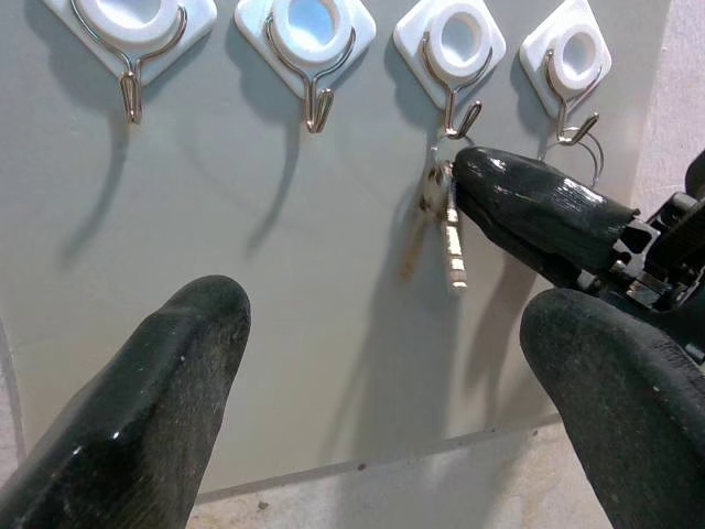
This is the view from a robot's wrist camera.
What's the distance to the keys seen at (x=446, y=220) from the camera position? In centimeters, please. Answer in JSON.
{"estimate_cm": 18.2}

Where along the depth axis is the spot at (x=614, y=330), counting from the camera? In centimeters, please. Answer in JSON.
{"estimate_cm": 7.4}

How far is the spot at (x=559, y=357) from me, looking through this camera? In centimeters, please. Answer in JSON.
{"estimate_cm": 8.8}

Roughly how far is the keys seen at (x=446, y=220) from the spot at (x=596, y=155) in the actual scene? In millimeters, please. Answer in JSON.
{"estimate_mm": 101}

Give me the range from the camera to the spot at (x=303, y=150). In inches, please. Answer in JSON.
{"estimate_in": 6.8}

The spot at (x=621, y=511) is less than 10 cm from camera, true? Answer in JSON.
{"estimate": true}

